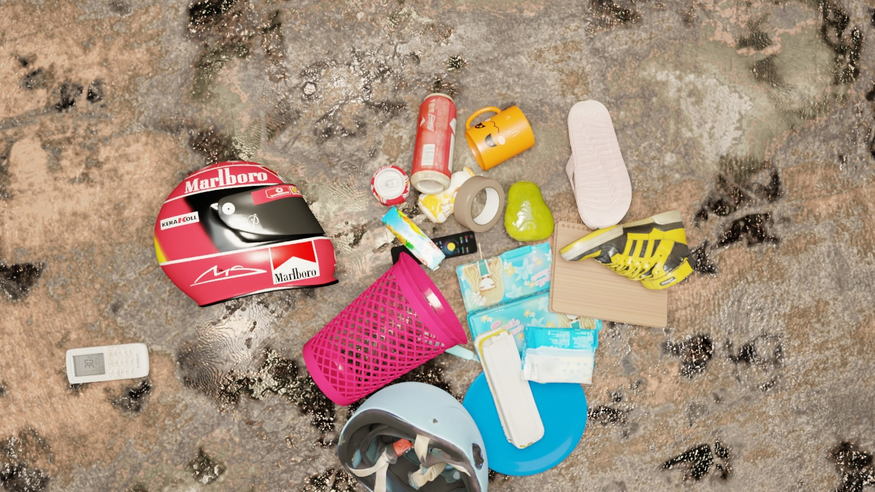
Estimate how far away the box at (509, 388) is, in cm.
106.6
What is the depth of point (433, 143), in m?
1.025
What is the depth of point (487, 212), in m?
1.063
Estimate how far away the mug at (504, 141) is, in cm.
109.1
